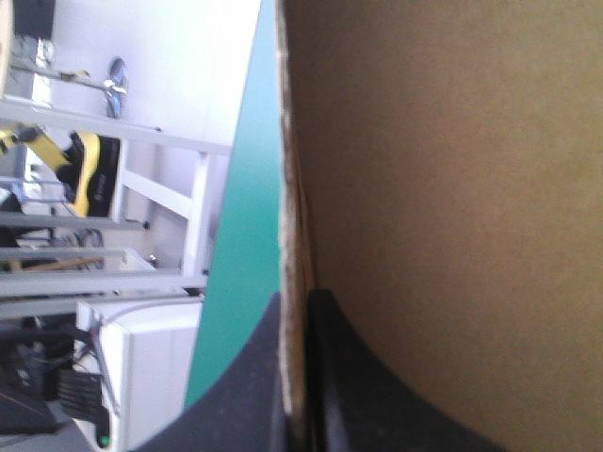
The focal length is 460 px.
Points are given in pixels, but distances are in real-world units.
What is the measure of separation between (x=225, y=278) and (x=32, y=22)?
16.310ft

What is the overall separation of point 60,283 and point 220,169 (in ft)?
2.574

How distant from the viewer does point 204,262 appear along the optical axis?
2.263 m

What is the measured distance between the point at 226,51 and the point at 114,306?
1.237 metres

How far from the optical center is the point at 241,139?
563 millimetres

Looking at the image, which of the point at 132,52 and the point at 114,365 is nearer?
the point at 114,365

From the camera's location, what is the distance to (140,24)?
303.5 cm

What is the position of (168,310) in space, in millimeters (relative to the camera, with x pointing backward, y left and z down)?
(-1728, 478, 397)

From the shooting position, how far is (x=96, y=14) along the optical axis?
147.14 inches

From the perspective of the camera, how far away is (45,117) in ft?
5.424

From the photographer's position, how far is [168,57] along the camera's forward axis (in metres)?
2.697

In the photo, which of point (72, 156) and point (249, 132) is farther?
point (72, 156)

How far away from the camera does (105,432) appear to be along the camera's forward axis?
1.510m

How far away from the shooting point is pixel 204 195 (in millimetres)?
2059

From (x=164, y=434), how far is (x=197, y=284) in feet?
6.833

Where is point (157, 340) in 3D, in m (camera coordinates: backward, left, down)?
(-1.532, 0.457, 0.450)

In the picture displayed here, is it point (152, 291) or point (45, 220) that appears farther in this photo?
point (45, 220)

